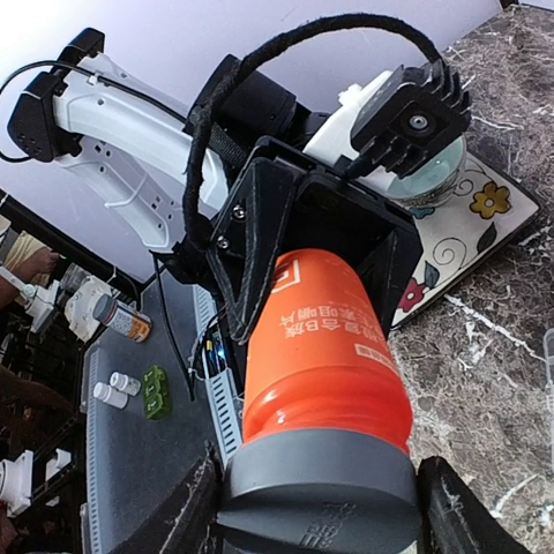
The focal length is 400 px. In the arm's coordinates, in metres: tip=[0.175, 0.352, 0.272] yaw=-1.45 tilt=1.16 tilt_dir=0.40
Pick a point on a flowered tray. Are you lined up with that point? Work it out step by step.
Flowered tray: pixel (486, 210)
Going straight down, the gripper lands at: (319, 478)
Offset right in the picture ≈ 0.061 m
Offset up in the picture ≈ 0.287 m
Picture right, in the arm's axes = (cos(yaw), sin(yaw)) = (cos(-1.45), sin(-1.45)) = (0.121, -0.993)
Picture up, in the arm's axes = (-sin(yaw), cos(yaw)) = (0.993, 0.121)
Move = offset right · picture right + offset up · picture up = 0.061 · (0.121, -0.993) + 0.287 · (0.993, 0.121) = (0.292, -0.026) m
New position = tip + move = (0.175, 0.352) + (0.292, -0.026) = (0.467, 0.326) m
Length of the move = √(0.292² + (-0.026)²) = 0.293 m
Lined up (within 0.02 m)? 0.293 ≥ 0.02, so no
